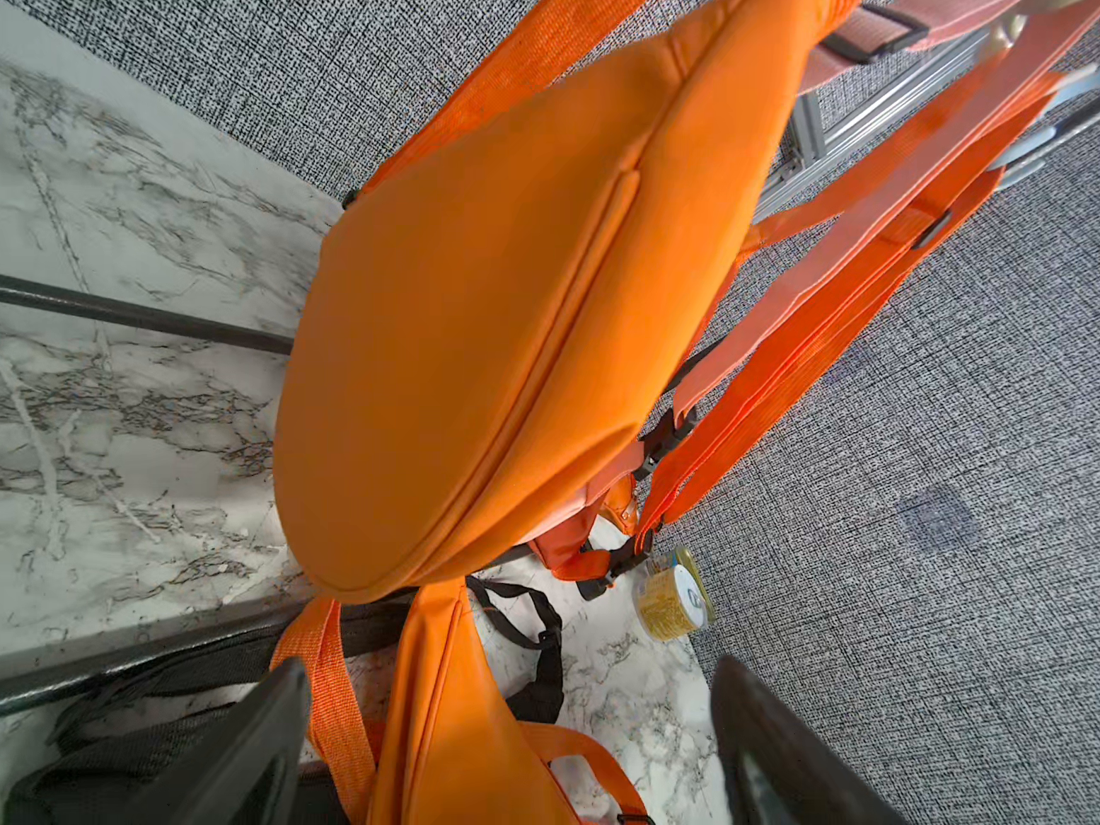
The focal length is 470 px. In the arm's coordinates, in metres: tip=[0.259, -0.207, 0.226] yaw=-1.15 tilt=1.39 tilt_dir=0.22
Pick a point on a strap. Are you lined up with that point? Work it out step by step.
Strap: at (334, 710)
Going straight down, the gripper lands at: (123, 821)
Offset right in the image: about 0.068 m
Offset up in the image: about 0.047 m
Image right, in the arm's axes = (cos(yaw), sin(yaw)) = (cos(-1.15), sin(-1.15)) = (0.408, -0.913)
Image up, in the arm's axes = (-sin(yaw), cos(yaw)) = (0.913, 0.408)
Move = offset right * image right + offset up * image up = 0.068 * (0.408, -0.913) + 0.047 * (0.913, 0.408) = (0.071, -0.043) m
Target = tip + move = (0.259, -0.207) + (0.071, -0.043) = (0.330, -0.250) m
Length of the move = sqrt(0.071^2 + (-0.043)^2) = 0.083 m
Lined up (within 0.02 m)? 0.083 >= 0.02, so no
